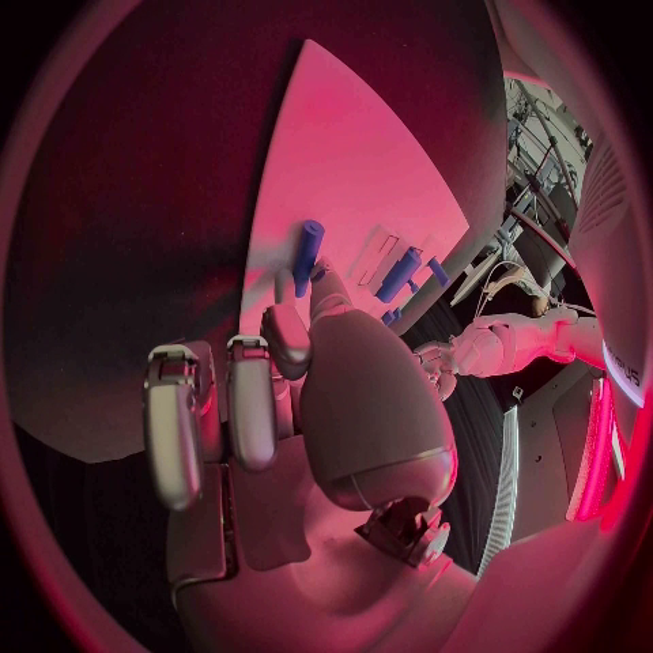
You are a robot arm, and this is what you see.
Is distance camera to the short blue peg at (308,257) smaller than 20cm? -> Yes.
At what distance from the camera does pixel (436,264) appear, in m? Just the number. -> 0.258
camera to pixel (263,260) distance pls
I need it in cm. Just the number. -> 11.6
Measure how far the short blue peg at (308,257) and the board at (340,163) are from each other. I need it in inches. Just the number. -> 2.0
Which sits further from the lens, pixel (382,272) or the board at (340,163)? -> pixel (382,272)
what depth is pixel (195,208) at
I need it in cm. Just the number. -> 7.2
